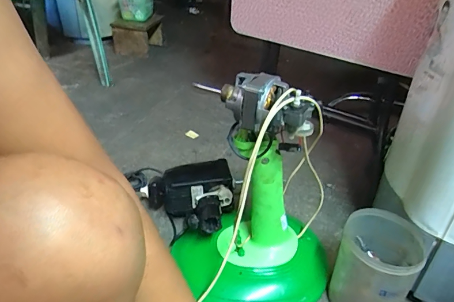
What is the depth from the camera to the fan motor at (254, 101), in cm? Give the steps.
Opposite edges: (194, 85), (313, 105)
Actual size parallel to the image plane ≈ 19.1 cm
Size in pixels = √((313 - 194)² + (105 - 85)²) = 121 px
Focal length ≈ 360 px
Distance from the camera = focal length × actual size / size in pixels = 360 × 19.1 / 121 = 56.8 cm
